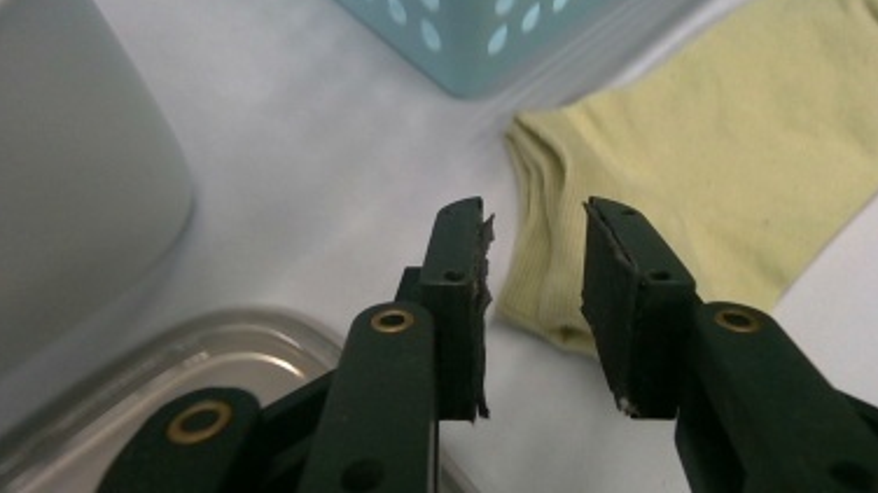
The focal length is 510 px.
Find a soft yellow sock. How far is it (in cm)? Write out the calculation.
Location: (753, 141)
Endpoints: (671, 62), (781, 291)
Apparent size = √((781 − 671)² + (291 − 62)²) = 254 px
Actual size ≈ 8.6 cm
Distance from the camera = focal length × actual size ÷ apparent size = 510 × 8.6 ÷ 254 = 17.3 cm
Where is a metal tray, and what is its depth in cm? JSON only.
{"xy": [262, 351], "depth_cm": 12.2}
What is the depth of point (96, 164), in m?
0.096
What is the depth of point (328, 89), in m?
0.166
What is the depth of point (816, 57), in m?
0.186
